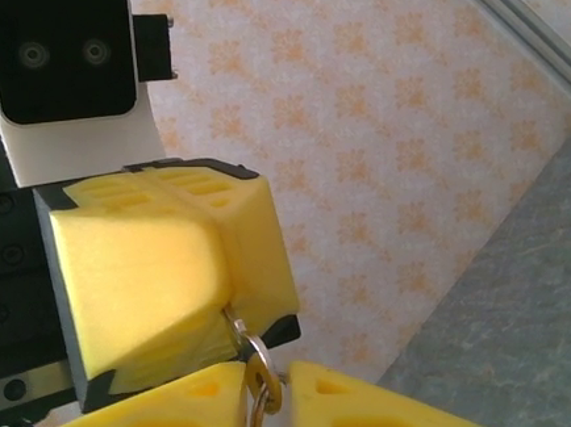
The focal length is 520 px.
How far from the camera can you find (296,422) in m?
0.071

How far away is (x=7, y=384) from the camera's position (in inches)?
5.78

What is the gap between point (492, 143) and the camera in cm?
80.9

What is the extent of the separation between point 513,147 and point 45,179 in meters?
0.794

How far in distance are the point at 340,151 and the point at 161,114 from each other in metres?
0.268

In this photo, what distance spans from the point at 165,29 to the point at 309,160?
1.961 ft

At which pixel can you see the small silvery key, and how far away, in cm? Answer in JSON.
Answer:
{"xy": [249, 343], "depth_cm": 9.6}

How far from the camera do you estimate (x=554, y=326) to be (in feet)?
1.817

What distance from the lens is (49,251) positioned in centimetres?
12.4

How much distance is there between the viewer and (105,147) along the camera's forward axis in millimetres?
165

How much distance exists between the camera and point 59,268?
10.7 centimetres

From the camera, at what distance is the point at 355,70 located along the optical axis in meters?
0.764

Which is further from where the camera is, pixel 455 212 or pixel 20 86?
pixel 455 212

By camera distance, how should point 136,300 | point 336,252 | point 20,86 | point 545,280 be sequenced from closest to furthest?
point 136,300 → point 20,86 → point 545,280 → point 336,252

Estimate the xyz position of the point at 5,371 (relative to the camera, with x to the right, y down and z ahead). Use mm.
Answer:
(-81, 46, 146)

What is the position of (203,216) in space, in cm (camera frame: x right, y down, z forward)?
(-1.5, 0.0, 9.5)

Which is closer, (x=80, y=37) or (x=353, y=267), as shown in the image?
(x=80, y=37)

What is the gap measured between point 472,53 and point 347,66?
200 mm
